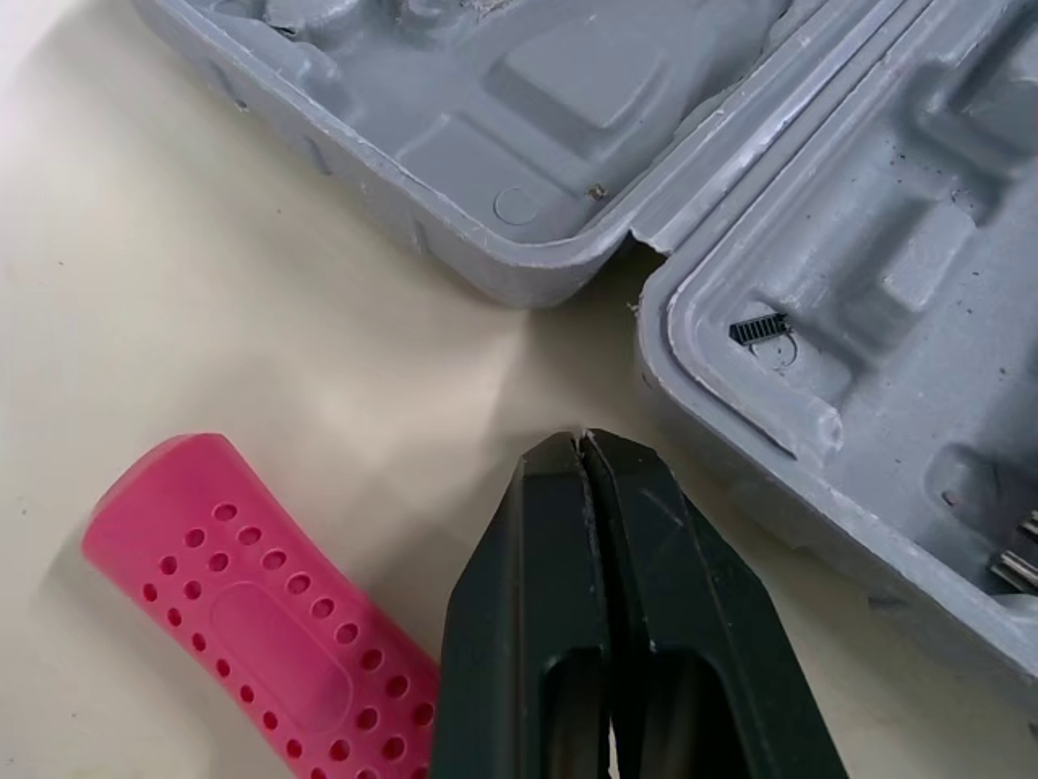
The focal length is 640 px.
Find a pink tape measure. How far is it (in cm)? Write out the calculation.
Location: (188, 531)
Opposite edges: (217, 681), (334, 569)
Size in pixels = sqrt((334 - 217)**2 + (681 - 569)**2) = 162 px
Real size ~ 2.1 cm
Depth = focal length * real size / size in pixels = 640 * 2.1 / 162 = 8.3 cm
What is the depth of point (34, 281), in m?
0.11
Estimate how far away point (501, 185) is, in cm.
11.8
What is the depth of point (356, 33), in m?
0.13
